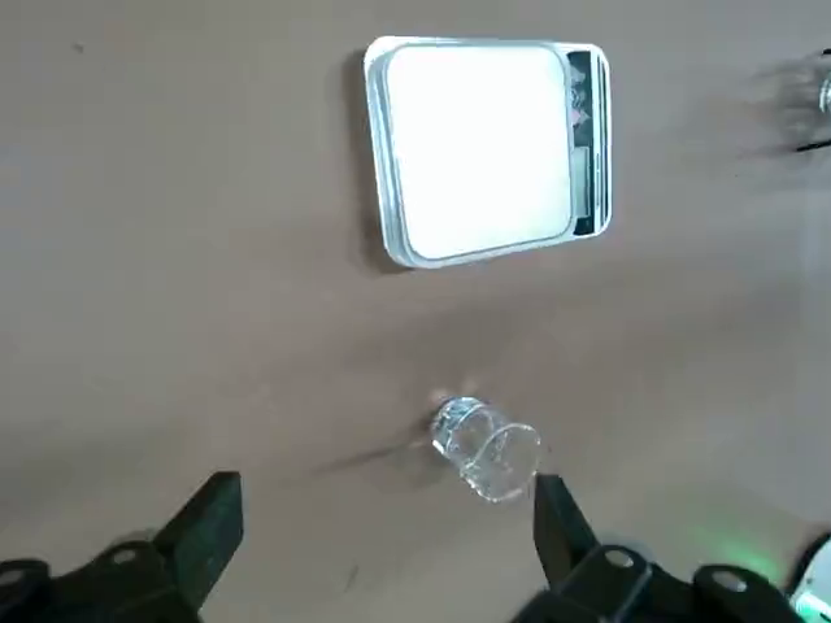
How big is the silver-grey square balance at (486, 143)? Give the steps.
True span ≈ 14.3 cm
Opposite edges: (475, 40), (498, 254)
Span in the image = √((498 - 475)² + (254 - 40)²) = 215 px
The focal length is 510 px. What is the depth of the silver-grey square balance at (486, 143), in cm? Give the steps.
Depth = focal length × true span / span in the image = 510 × 14.3 / 215 = 33.9 cm
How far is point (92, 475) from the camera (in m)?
0.309
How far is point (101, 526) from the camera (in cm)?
31.6
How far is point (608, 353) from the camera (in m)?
0.473
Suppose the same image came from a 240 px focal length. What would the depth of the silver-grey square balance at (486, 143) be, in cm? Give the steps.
Depth = focal length × true span / span in the image = 240 × 14.3 / 215 = 16.0 cm
